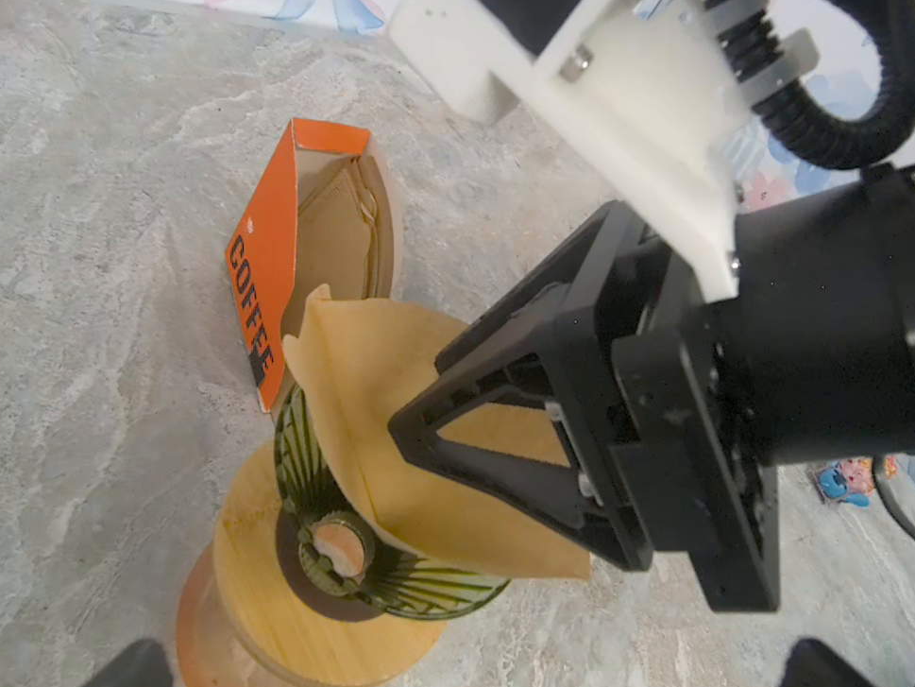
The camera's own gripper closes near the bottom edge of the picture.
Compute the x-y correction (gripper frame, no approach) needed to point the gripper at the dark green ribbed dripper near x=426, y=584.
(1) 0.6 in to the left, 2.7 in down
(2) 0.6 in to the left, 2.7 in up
1
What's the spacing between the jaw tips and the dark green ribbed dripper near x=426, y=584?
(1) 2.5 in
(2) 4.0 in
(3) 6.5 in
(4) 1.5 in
2
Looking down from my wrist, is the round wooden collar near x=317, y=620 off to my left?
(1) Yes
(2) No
1
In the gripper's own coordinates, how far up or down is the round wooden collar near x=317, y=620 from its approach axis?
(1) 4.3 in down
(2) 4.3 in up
1
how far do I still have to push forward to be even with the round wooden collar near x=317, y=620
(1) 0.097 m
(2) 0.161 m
1
